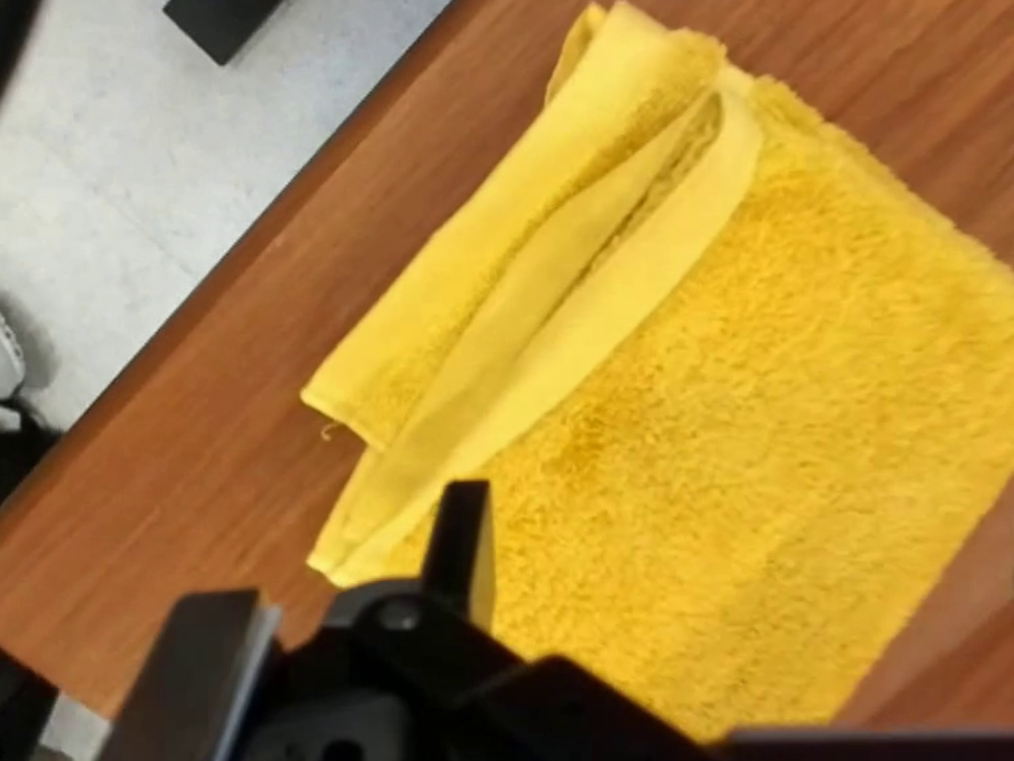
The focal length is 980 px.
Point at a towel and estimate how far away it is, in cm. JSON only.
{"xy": [695, 337], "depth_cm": 27.1}
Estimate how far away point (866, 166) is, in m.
0.26
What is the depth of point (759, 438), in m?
0.28
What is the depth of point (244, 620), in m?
0.11
